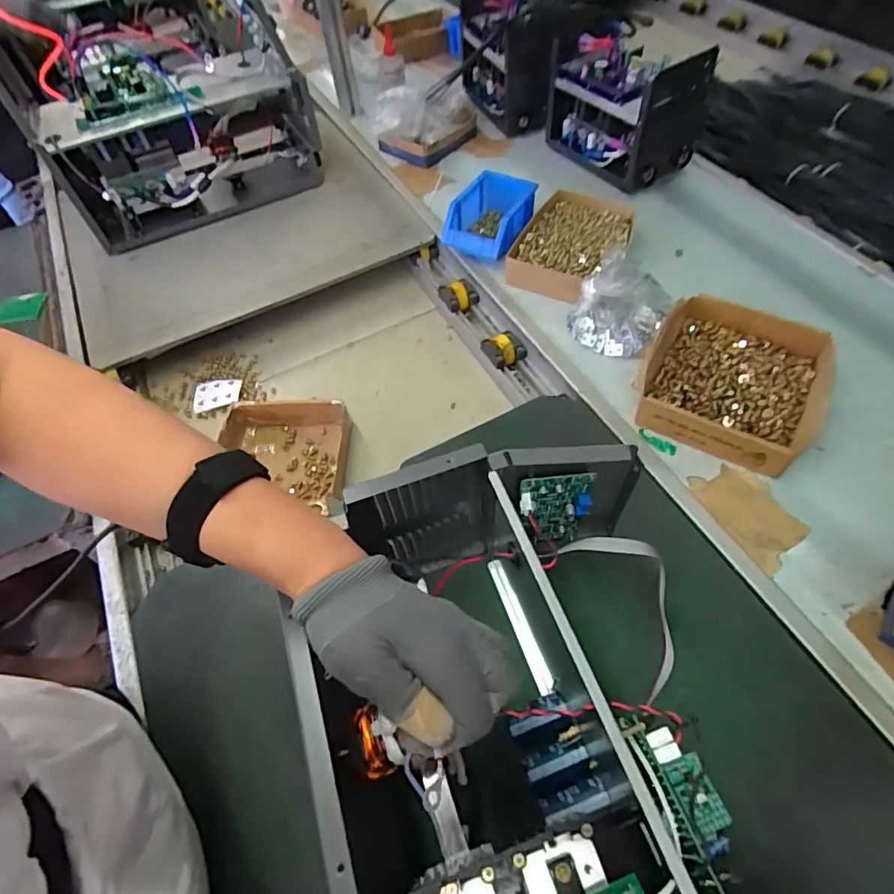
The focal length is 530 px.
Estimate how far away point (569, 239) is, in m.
0.841
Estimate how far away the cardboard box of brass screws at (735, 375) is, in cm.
68.6
